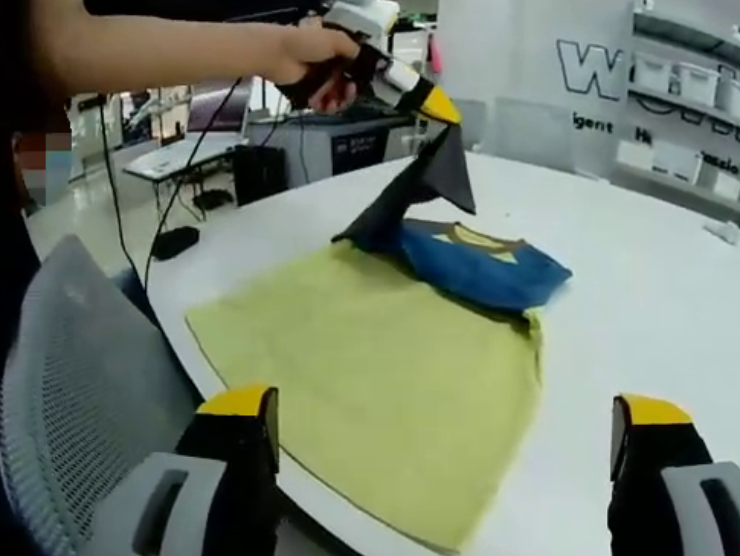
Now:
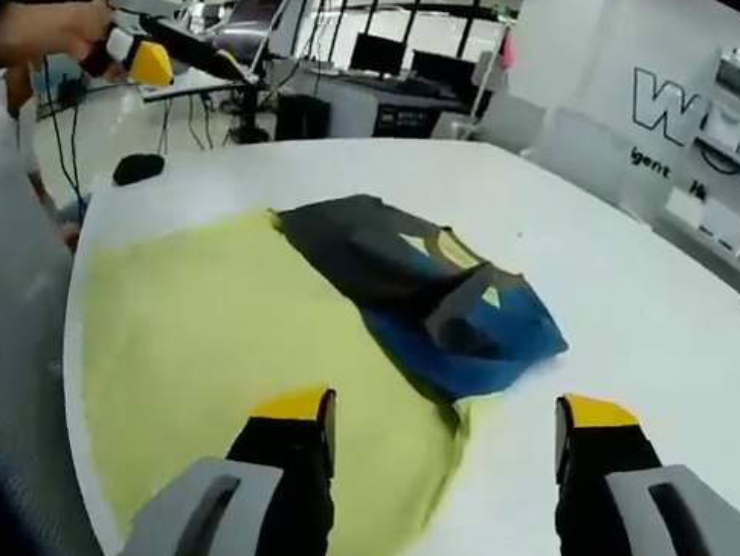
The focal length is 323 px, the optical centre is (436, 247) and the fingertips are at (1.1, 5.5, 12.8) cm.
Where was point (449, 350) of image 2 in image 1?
[500, 291]
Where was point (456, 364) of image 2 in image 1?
[509, 296]
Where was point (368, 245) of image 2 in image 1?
[414, 247]
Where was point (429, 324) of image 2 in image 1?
[479, 282]
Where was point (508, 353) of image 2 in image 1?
[538, 283]
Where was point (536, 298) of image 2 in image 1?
[539, 252]
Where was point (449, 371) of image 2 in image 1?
[508, 301]
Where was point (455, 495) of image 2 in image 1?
[546, 365]
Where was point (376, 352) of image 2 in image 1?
[455, 308]
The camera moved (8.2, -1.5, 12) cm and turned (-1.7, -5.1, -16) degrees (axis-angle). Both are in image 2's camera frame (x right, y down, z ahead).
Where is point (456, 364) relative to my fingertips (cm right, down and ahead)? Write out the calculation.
In image 1: (509, 296)
Lens distortion: small
With the camera's turn undone = (509, 296) rotated by (1.7, 5.1, 16) degrees = (524, 310)
Parallax in x = 524 - 456 = 68 px
Pixels from centre = 524 - 436 = 88 px
Depth = (focal length * move right - pixels from centre * move ahead) / parallax = (323 * 8.2 - 88 * 12) / 68 = (2648.6 - 1056) / 68 = 1592.6 / 68 = 23.4 cm
Right of the camera ~ 1.5 cm
Down from the camera ~ 8.9 cm
Offset = (right, down, depth) - fingertips = (1.5, 8.9, 23.4) - (1.1, 5.5, 12.8) = (0.4, 3.4, 10.6) cm
Between the fingers? no
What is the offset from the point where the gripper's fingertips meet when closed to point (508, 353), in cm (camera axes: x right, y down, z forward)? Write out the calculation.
In image 1: (538, 283)
Lens distortion: small
With the camera's turn undone = (538, 283) rotated by (1.7, 5.1, 16) degrees = (557, 306)
Parallax in x = 557 - 508 = 49 px
Pixels from centre = 557 - 436 = 121 px
Depth = (focal length * move right - pixels from centre * move ahead) / parallax = (323 * 8.2 - 121 * 12) / 49 = (2648.6 - 1452) / 49 = 1196.6 / 49 = 24.4 cm
Right of the camera ~ 5.8 cm
Down from the camera ~ 8.5 cm
Offset = (right, down, depth) - fingertips = (5.8, 8.5, 24.4) - (1.1, 5.5, 12.8) = (4.7, 3.0, 11.6) cm
Between the fingers? no
